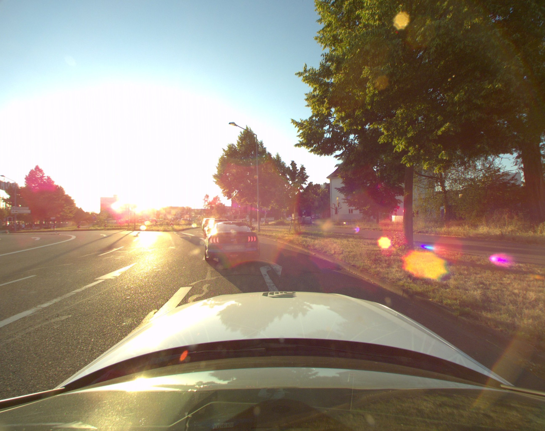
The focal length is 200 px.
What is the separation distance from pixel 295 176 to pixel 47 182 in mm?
66557

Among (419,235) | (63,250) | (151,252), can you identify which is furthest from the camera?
(419,235)

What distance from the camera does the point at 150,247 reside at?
36.5 feet

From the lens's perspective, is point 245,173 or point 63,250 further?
point 245,173

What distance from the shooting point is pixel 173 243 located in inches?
507

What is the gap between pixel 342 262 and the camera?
21.1 feet

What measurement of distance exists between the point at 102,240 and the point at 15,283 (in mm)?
12605

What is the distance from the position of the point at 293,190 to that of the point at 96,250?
1246 cm

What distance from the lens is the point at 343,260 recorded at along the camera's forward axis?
6533 mm

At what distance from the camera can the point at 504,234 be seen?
946 cm

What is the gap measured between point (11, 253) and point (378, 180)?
24.9m

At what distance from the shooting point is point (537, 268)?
532 cm

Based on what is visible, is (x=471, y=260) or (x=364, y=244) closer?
(x=471, y=260)

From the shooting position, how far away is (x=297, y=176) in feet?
50.8

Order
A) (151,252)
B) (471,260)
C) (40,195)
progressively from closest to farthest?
(471,260)
(151,252)
(40,195)

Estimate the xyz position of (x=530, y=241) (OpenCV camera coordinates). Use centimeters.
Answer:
(1059, 113, 849)

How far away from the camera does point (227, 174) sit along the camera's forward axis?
22357 mm

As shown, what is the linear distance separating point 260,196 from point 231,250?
16027mm

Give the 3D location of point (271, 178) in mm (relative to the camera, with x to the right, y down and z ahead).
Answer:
(-551, -4137, 23858)

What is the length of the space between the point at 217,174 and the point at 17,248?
15.1 m

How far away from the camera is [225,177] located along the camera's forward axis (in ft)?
72.5

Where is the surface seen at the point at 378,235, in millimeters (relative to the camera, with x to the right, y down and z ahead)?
(7130, 1431, 14208)

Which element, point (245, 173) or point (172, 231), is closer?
point (245, 173)
